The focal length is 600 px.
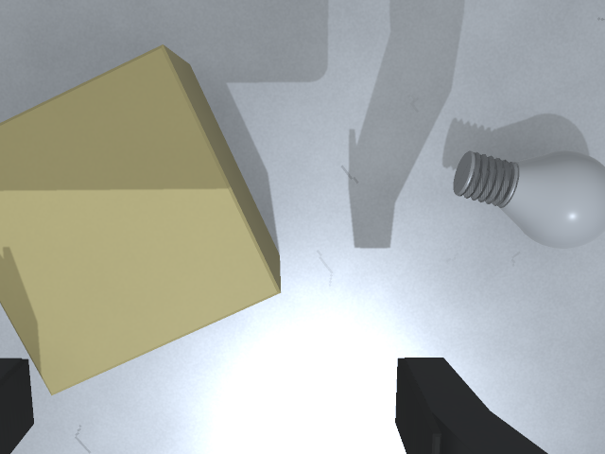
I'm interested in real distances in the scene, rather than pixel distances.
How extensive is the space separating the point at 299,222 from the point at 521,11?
80mm

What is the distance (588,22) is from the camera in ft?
0.528

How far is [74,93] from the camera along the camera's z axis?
0.120m

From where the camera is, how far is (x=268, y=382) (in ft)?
0.568

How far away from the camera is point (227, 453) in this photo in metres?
0.176

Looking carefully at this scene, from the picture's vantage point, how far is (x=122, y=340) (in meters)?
0.128

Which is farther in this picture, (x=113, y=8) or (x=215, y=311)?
(x=113, y=8)

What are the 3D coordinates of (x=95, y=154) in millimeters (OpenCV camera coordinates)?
(-42, -15, 122)

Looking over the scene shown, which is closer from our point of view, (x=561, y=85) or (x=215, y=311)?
(x=215, y=311)

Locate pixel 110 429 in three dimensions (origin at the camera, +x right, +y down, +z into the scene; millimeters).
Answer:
(-56, 59, 174)

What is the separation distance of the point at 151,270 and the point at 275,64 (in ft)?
0.217

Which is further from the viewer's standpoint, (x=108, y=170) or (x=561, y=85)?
(x=561, y=85)

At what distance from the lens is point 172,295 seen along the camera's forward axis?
0.417 ft

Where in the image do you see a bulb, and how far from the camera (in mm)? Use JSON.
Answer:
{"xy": [544, 194], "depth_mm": 146}

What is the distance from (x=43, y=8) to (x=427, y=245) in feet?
0.393

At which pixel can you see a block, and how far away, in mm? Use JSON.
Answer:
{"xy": [110, 218], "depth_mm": 124}

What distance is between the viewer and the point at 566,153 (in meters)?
0.150

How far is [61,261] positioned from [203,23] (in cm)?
7.3

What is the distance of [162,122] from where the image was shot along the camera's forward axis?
0.121 meters
